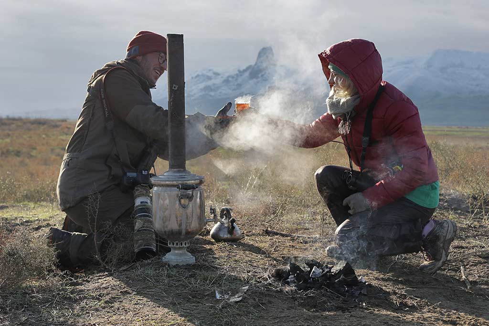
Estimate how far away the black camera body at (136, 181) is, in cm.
465.6
